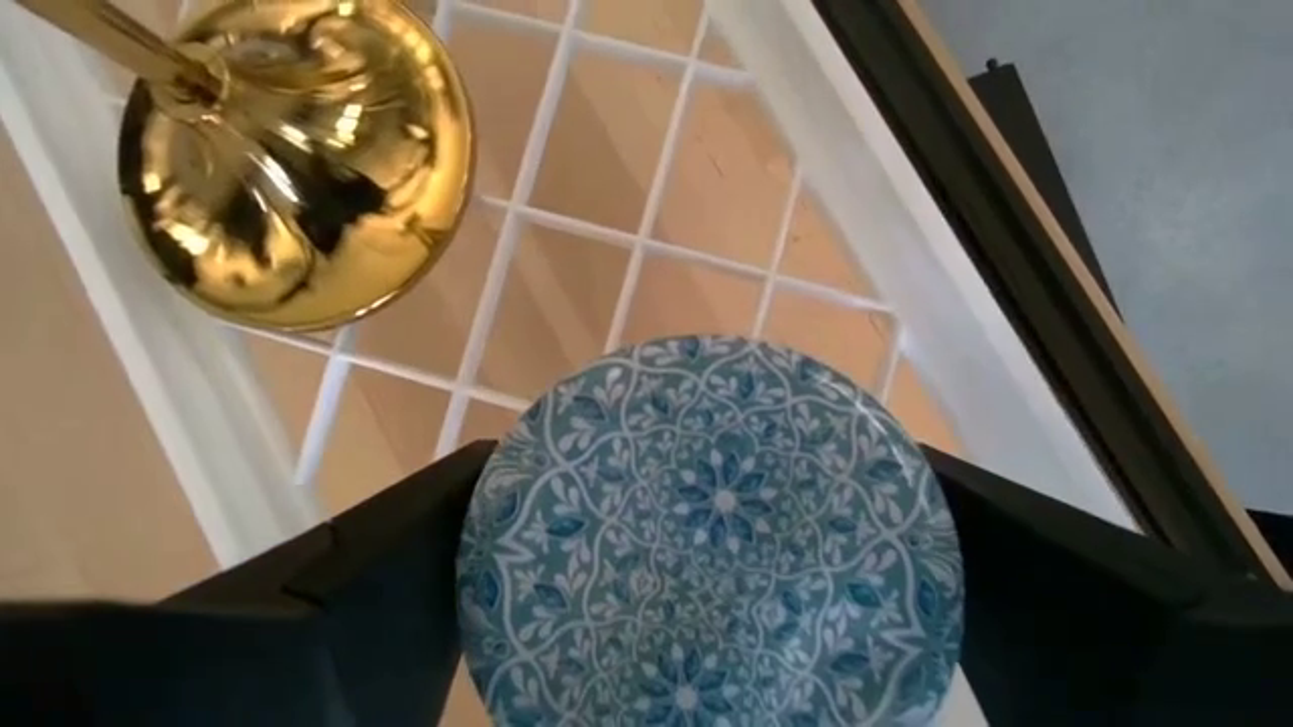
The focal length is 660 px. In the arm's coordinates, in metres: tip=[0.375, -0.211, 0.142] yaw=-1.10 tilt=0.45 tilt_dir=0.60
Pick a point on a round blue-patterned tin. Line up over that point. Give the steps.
Round blue-patterned tin: pixel (706, 536)
Going straight down, the gripper lands at: (707, 474)
Error right in the picture ~ -0.001 m
Error up in the picture ~ -0.005 m
Picture right, in the arm's axes = (cos(yaw), sin(yaw)) = (cos(-1.10), sin(-1.10)) = (0.454, -0.891)
Picture up, in the arm's axes = (-sin(yaw), cos(yaw)) = (0.891, 0.454)
Move = error right * picture right + error up * picture up = -0.001 * (0.454, -0.891) + (-0.005) * (0.891, 0.454) = (-0.005, -0.001) m
New position = tip + move = (0.375, -0.211) + (-0.005, -0.001) = (0.370, -0.212) m
Distance to move = sqrt((-0.005)**2 + (-0.001)**2) = 0.005 m
Already lined up (within 0.02 m)? 0.005 < 0.02, so yes
